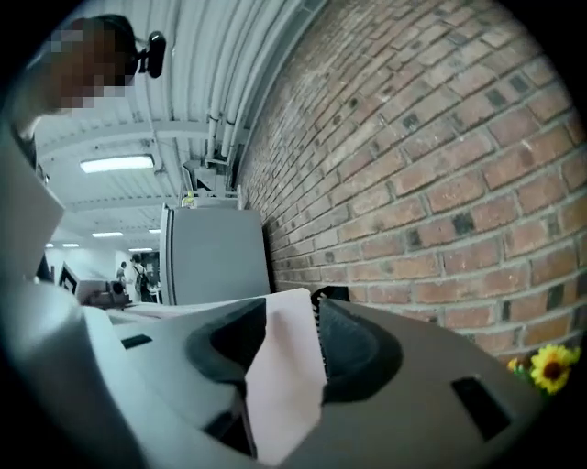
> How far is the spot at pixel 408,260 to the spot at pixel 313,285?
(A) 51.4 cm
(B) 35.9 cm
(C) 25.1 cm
B
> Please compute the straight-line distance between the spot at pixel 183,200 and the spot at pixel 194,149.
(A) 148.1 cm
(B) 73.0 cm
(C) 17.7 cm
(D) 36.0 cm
A
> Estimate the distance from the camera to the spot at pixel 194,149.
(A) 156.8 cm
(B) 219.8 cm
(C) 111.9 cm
A
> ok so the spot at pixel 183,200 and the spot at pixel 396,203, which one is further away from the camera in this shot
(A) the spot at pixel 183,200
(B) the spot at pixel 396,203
A
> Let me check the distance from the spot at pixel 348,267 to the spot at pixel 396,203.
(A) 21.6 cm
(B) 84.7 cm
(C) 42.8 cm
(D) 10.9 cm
A
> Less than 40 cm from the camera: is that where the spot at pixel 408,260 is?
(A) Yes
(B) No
A
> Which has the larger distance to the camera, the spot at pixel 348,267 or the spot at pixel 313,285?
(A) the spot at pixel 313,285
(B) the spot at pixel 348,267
A
